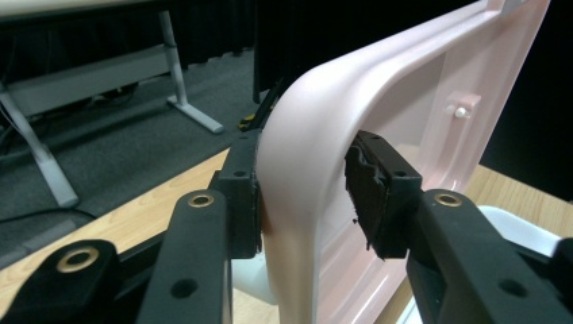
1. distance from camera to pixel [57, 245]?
34 cm
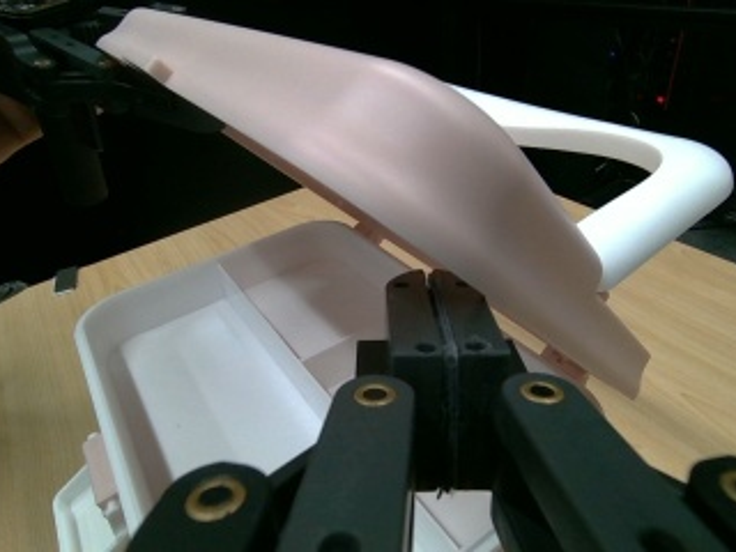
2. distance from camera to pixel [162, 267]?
54 cm
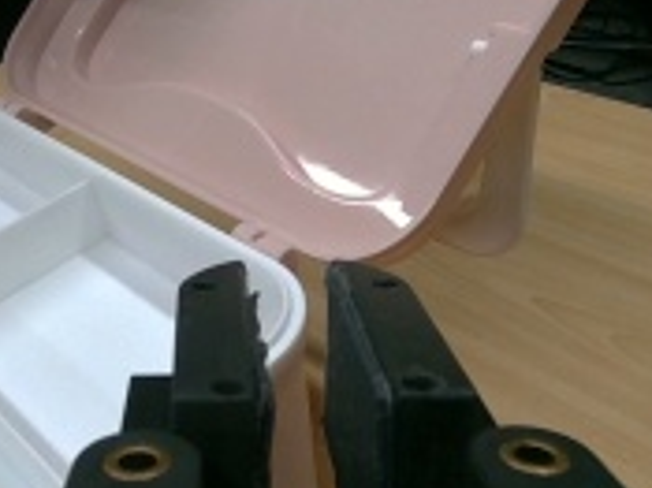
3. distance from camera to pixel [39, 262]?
26 cm
